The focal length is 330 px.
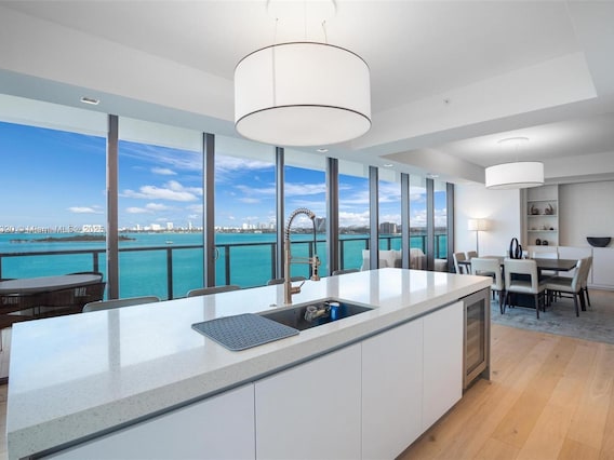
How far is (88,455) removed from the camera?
0.82 meters

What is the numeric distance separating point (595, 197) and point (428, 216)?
11.9ft

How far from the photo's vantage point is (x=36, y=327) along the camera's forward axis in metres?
1.45

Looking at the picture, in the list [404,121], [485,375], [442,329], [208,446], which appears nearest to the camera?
[208,446]

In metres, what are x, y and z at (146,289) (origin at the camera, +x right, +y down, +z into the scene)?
(-2.23, 0.83, 4.58)

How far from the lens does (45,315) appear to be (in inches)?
115

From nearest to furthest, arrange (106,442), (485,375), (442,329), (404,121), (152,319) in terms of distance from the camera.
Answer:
1. (106,442)
2. (152,319)
3. (442,329)
4. (485,375)
5. (404,121)

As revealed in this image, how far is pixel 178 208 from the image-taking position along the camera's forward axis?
3997 millimetres

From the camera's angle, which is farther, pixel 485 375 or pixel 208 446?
pixel 485 375

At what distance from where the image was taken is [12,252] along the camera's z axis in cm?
296

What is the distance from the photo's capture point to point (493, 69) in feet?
9.56

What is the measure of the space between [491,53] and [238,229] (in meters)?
3.33

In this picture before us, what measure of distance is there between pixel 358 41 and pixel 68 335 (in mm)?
2539

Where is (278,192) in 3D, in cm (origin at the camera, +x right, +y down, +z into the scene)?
(-39, -51, 445)

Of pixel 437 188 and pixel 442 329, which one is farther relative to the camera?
pixel 437 188

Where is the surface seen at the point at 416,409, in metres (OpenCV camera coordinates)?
(0.65, 1.06, 1.91)

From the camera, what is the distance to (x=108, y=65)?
2492 mm

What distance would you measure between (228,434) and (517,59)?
11.1 ft

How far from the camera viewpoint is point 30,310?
112 inches

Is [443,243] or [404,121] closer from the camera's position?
[404,121]

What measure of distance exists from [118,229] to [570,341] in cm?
506

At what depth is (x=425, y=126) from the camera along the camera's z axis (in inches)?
143

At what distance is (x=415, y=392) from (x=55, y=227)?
338 centimetres
